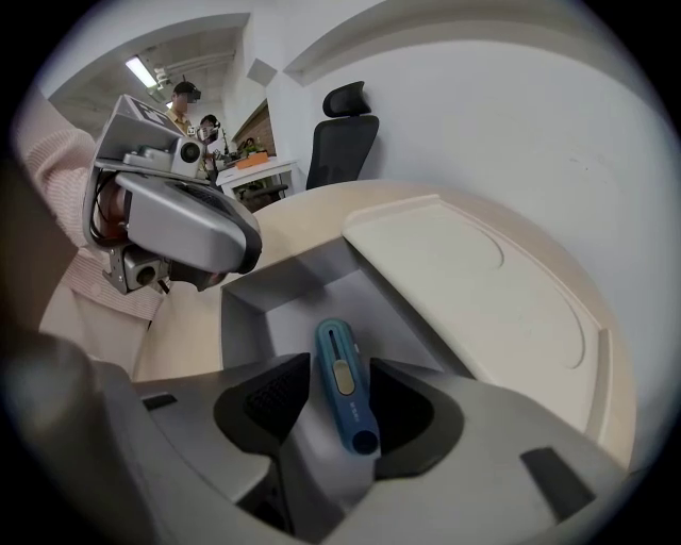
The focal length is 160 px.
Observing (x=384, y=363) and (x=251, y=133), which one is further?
(x=251, y=133)

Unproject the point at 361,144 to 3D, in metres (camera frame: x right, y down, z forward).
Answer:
(0.085, -0.587, 0.612)

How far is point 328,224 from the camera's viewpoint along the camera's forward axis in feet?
1.007

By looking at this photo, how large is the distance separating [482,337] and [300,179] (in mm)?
1255

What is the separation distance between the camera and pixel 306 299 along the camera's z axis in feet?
0.549

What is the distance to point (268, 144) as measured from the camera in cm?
168.2

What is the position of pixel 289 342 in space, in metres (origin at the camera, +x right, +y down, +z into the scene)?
(-0.048, 0.062, 0.137)

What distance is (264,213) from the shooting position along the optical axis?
0.359 meters

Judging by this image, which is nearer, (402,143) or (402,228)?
(402,228)

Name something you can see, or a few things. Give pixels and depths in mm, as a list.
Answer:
- drawer floor (280, 309): 161 mm
- blue utility knife (341, 379): 92 mm

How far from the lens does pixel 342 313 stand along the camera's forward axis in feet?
0.508

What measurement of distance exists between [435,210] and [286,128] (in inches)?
59.25

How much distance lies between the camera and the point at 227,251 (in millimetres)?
66

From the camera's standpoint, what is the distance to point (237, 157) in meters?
2.336

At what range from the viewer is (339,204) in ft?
1.222

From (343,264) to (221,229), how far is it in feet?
0.401

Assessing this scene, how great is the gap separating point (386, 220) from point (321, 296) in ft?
0.338

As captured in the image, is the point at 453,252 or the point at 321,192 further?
the point at 321,192
